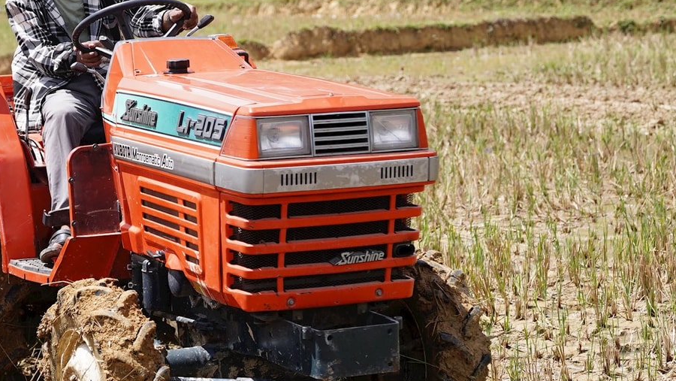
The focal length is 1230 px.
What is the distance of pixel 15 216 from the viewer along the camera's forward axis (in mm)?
4943

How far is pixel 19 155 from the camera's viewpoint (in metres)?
5.02

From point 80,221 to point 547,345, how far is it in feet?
7.73

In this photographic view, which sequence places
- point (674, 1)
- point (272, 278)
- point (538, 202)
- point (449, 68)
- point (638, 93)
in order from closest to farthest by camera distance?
point (272, 278)
point (538, 202)
point (638, 93)
point (449, 68)
point (674, 1)

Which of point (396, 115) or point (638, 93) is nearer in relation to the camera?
point (396, 115)

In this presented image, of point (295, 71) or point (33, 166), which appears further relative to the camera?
point (295, 71)

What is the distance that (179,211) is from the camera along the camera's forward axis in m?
4.32

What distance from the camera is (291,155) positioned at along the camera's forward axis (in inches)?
157

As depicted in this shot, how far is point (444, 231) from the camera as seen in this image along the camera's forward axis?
26.2ft

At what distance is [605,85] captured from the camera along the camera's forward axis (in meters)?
14.9

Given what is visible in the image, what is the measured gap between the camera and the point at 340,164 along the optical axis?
4046mm

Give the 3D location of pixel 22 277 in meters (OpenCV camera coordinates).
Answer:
(-1.24, 0.35, 4.79)

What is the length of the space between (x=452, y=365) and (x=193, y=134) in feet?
4.08

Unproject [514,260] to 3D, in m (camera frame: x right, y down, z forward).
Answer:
(1.02, 0.40, 7.40)

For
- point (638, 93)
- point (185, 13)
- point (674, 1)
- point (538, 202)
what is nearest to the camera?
point (185, 13)

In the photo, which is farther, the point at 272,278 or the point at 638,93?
the point at 638,93

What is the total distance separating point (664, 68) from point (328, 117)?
38.2ft

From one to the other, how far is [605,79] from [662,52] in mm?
1451

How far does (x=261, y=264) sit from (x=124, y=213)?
826 mm

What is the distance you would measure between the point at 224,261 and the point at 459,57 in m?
15.4

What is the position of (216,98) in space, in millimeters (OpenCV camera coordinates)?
(-410, -313, 4150)

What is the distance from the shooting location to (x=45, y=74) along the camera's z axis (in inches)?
200

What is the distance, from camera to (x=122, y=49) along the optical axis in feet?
15.6
